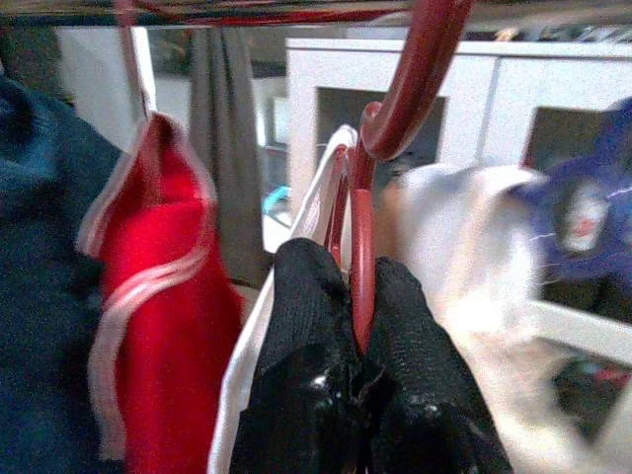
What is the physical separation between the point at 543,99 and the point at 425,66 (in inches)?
21.94

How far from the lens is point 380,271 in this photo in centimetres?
8.1

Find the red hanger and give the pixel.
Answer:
[363, 238]

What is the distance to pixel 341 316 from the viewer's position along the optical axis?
0.07 metres

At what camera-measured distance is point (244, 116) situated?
1.10 meters

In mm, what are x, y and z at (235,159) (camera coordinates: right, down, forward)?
(-234, -211, 1140)

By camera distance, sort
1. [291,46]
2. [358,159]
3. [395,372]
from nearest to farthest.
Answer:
[395,372], [358,159], [291,46]

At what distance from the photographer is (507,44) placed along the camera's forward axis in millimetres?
518

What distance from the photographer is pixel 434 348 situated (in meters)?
0.06

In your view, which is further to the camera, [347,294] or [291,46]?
[291,46]

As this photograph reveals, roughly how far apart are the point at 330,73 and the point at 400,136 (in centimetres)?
66.0

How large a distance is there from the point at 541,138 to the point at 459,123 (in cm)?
11.1

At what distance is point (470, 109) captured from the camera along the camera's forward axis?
0.57m

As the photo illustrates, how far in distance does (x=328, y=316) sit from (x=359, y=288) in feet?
0.03

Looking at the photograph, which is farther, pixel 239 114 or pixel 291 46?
pixel 239 114

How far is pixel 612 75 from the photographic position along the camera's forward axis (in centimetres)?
47.3

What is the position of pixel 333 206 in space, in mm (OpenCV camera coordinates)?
(7, -11, 173)

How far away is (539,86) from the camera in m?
0.52
